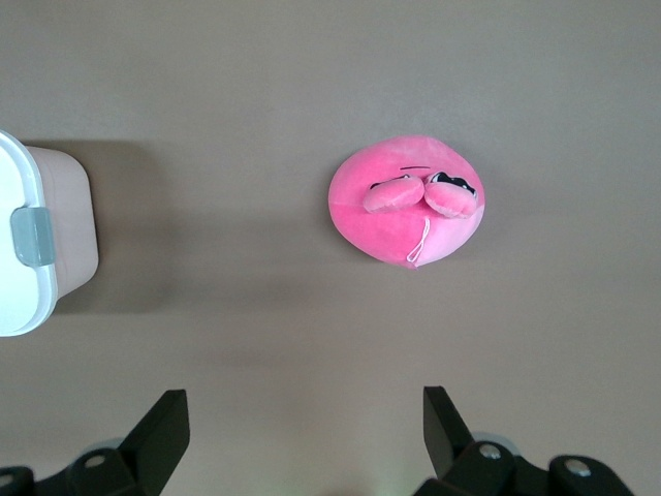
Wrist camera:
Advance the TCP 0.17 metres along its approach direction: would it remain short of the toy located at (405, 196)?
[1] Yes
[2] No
1

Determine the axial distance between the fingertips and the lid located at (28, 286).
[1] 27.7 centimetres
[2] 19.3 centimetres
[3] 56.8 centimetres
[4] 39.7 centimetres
1

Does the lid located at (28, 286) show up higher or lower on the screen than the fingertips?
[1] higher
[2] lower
1

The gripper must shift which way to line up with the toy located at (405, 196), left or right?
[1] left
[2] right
2

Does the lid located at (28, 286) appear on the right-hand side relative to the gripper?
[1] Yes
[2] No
2

